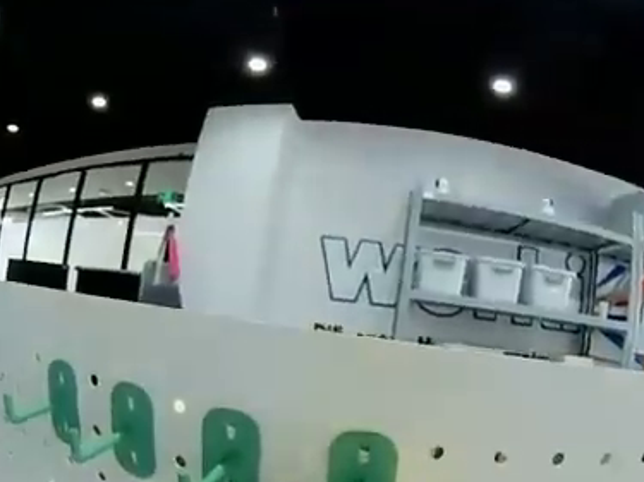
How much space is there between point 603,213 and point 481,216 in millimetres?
1324

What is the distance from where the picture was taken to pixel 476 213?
207.1 centimetres

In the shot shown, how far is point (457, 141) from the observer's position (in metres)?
2.664

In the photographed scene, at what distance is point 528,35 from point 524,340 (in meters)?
2.163

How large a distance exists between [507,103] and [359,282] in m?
1.890

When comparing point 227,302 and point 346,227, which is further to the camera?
point 346,227

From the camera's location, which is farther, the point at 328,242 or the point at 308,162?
the point at 308,162

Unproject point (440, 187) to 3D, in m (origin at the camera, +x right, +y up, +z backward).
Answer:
(0.660, 0.322, -1.988)

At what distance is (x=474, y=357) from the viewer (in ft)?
0.370

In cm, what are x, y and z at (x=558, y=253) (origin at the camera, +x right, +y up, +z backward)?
(176.6, -0.9, -233.0)

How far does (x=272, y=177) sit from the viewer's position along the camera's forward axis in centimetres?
254.2

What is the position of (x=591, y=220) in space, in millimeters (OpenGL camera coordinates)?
(2123, 288, -2346)

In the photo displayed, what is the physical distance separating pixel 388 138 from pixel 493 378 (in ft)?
9.235

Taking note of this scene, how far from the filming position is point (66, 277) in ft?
7.798

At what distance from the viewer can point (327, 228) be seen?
266.0 cm

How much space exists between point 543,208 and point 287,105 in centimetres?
194.0

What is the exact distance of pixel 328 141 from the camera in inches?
111.14

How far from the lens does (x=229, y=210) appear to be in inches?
100.26

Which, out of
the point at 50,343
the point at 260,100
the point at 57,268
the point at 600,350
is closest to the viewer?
the point at 50,343

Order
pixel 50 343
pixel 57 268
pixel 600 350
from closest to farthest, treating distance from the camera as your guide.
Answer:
pixel 50 343, pixel 600 350, pixel 57 268

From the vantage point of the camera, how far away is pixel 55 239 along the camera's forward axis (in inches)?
148.90

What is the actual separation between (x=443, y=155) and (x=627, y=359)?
1.950 metres

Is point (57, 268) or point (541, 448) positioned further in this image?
point (57, 268)
